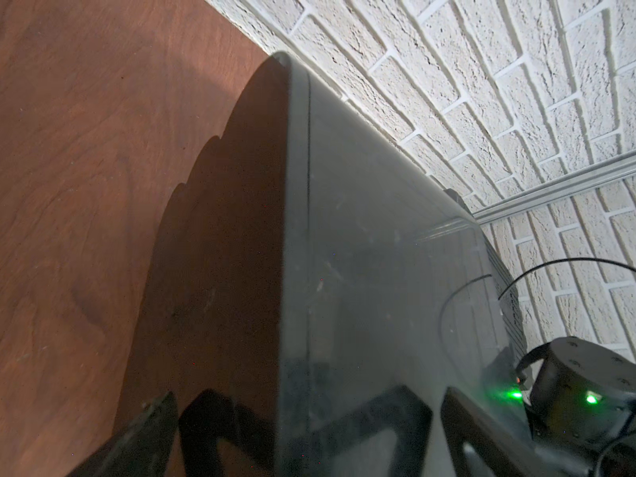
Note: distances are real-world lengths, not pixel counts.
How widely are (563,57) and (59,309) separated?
2.294 ft

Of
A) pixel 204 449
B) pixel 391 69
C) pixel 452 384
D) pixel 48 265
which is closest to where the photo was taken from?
pixel 204 449

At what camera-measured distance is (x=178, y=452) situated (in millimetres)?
85

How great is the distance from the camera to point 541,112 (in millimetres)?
532

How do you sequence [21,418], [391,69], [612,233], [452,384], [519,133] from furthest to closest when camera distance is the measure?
1. [612,233]
2. [519,133]
3. [391,69]
4. [21,418]
5. [452,384]

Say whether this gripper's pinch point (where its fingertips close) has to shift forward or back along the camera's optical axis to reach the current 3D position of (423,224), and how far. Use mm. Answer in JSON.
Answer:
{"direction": "forward", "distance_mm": 56}

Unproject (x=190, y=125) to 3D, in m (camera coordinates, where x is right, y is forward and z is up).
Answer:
(-0.134, 0.281, 0.111)

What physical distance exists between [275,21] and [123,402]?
46.0 centimetres

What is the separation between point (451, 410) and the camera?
87 mm

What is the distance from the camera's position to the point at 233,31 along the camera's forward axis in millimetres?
367

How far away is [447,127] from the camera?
56.0cm

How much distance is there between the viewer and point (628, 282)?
582 mm

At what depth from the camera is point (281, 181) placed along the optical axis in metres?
0.091

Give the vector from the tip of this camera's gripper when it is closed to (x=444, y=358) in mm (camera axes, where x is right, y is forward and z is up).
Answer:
(59, 28, 2)

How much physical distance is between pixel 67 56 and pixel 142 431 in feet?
0.953

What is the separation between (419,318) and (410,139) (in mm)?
544

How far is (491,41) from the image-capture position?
1.386 ft

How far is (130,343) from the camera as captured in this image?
190 millimetres

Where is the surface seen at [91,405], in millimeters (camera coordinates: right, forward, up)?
(-147, 167, -101)

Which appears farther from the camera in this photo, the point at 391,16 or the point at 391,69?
the point at 391,69

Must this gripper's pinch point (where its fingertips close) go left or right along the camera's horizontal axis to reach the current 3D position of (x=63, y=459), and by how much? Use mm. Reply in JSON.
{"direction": "left", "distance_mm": 150}

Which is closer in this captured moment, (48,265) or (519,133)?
(48,265)

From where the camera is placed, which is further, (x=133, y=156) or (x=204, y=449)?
(x=133, y=156)

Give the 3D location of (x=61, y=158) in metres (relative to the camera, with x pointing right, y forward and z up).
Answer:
(-0.192, 0.197, 0.056)

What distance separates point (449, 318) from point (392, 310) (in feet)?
0.169

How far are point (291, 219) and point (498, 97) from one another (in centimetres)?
58.9

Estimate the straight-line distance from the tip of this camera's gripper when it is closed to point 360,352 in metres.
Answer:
0.027
